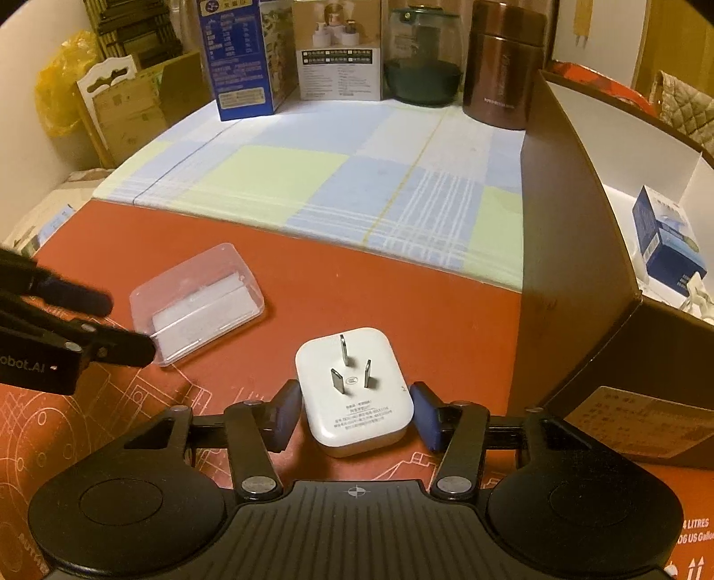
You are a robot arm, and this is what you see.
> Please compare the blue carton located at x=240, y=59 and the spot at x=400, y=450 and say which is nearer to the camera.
The spot at x=400, y=450 is closer.
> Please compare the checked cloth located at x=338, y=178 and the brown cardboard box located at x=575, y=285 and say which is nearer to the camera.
The brown cardboard box is closer.
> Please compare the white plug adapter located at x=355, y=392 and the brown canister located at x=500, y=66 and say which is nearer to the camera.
The white plug adapter is closer.
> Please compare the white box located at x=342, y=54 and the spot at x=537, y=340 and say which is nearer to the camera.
The spot at x=537, y=340 is closer.
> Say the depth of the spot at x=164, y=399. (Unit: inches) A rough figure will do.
I'd estimate 7 inches.
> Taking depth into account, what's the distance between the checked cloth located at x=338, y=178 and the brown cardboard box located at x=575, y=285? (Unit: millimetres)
That's roughly 255 millimetres.
